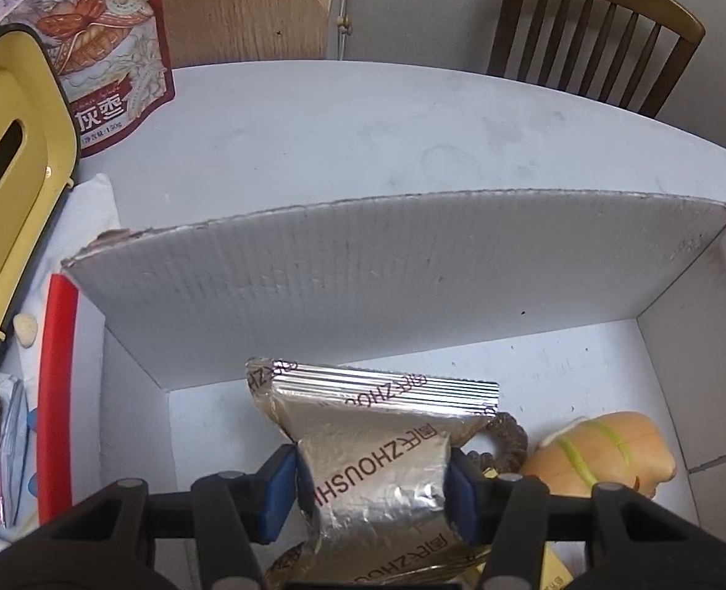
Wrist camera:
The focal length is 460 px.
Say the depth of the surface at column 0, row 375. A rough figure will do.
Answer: 19 centimetres
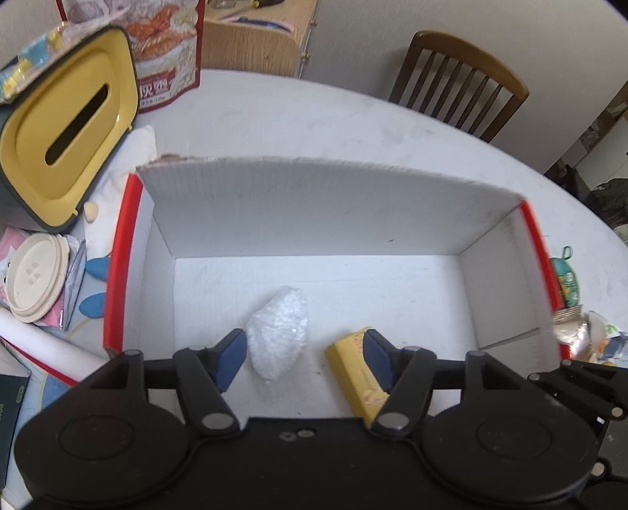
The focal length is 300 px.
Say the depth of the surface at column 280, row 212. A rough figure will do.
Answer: 19 centimetres
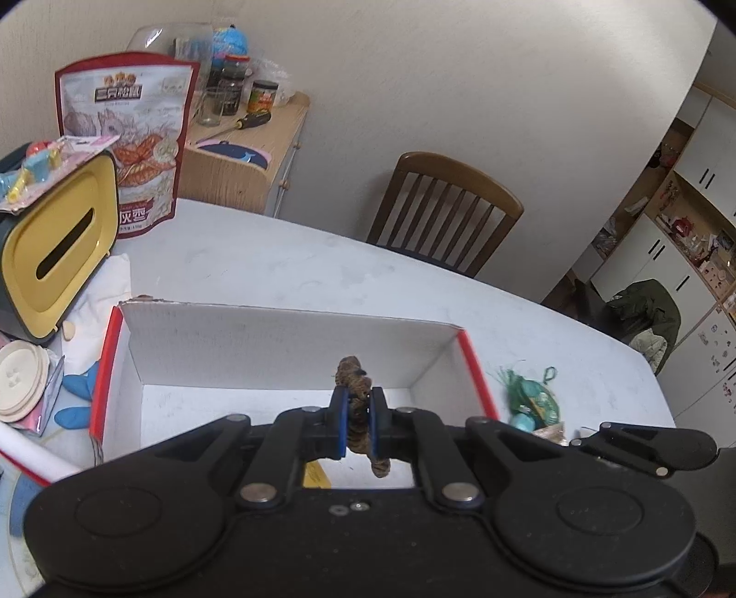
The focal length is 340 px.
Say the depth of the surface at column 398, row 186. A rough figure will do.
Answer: 95 centimetres
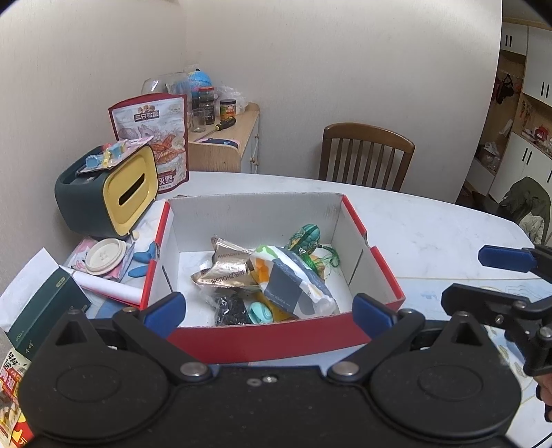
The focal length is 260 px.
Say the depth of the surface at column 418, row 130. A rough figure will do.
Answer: 108 centimetres
